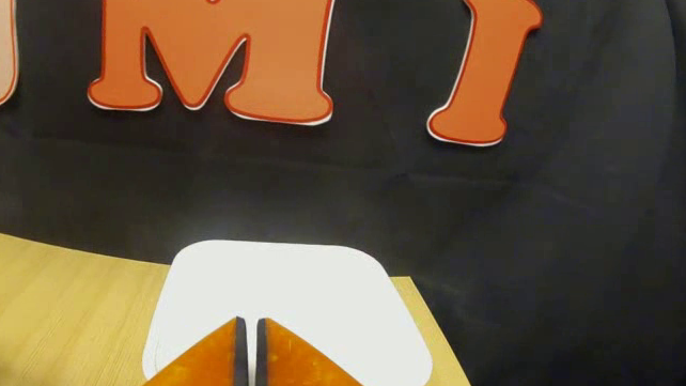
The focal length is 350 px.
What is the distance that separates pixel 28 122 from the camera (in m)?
0.367

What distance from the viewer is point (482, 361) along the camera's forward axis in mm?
765

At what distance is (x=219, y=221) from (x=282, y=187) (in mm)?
132

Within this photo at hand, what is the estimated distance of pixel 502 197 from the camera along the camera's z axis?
63.1 cm

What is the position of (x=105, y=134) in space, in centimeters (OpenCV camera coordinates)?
(-35.4, -10.0, 41.8)

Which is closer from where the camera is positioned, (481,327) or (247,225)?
(247,225)

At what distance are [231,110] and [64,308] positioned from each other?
0.482 metres

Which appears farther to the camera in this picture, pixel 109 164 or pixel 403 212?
pixel 403 212

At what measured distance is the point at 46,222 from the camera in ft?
1.589

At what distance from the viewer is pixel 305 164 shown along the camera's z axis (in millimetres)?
521

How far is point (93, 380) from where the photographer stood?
0.322m

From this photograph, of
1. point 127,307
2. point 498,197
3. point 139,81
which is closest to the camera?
point 139,81

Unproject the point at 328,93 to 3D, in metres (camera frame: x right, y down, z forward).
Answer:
(-0.015, -0.157, 0.463)

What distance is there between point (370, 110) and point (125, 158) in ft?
1.271

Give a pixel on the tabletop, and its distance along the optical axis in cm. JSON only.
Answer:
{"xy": [31, 325], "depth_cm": 34.4}

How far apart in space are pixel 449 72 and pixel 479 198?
27.5 centimetres

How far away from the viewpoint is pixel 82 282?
1.574 feet

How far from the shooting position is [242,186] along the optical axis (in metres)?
0.522
